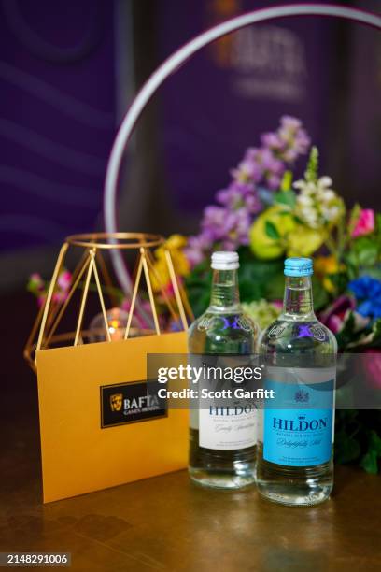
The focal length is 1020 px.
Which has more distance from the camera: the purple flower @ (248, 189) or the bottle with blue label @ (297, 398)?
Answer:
The purple flower.
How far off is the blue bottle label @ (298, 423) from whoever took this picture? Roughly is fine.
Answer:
1.1 m.
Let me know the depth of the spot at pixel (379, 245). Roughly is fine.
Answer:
1.4 m.
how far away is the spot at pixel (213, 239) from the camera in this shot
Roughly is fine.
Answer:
1.5 m.
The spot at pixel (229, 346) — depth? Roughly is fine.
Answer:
1.2 m.
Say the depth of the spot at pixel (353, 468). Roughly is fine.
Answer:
1.2 m.
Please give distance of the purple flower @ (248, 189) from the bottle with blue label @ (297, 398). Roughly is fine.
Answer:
0.5 m.
